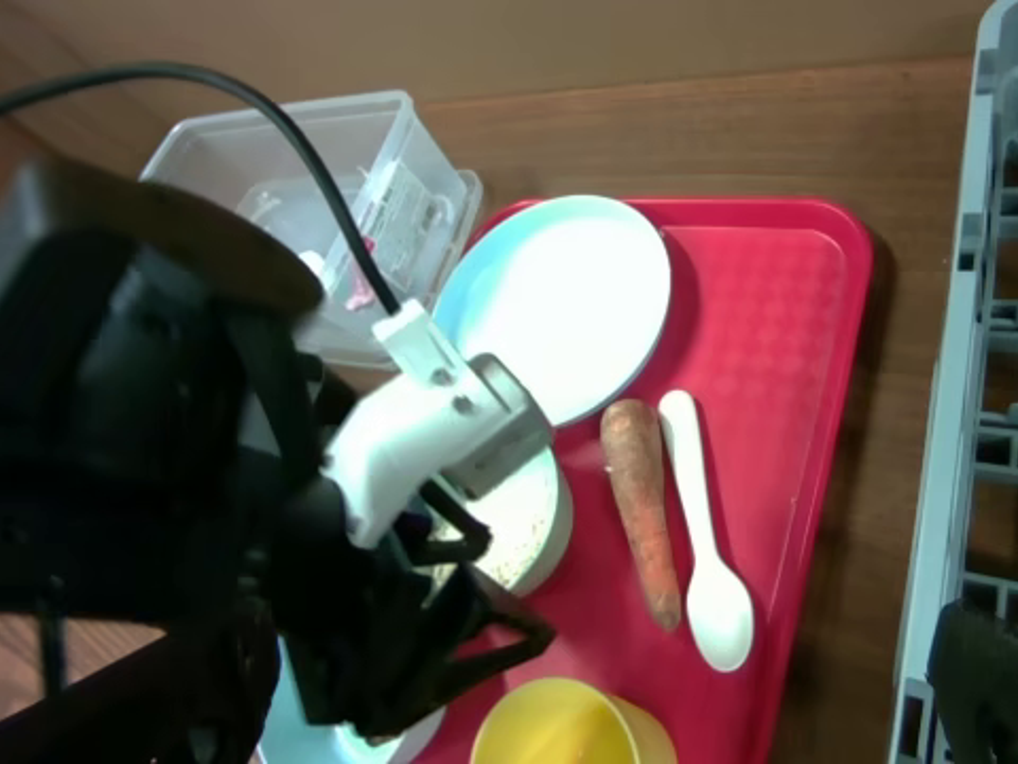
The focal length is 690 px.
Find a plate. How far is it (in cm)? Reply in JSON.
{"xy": [556, 293], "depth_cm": 49.2}
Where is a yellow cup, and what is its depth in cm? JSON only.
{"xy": [556, 722], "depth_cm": 31.0}
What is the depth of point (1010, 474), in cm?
31.5
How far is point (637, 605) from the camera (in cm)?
37.5
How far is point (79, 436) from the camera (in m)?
0.169
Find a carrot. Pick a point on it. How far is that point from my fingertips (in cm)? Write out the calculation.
Where the fingertips would meet: pixel (602, 633), depth ≈ 9.5 cm
Carrot: pixel (633, 438), depth ≈ 38.5 cm
Ahead = object depth − fingertip depth = 38.5 − 9.5 = 29.0 cm
Right of the fingertips ≈ 1.7 cm
Down from the fingertips ≈ -0.3 cm
Total distance = √(ahead² + right² + down²) = √(29.0² + 1.7² + (-0.3)²) = 29.1 cm
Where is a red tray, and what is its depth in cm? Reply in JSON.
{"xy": [768, 255], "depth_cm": 43.6}
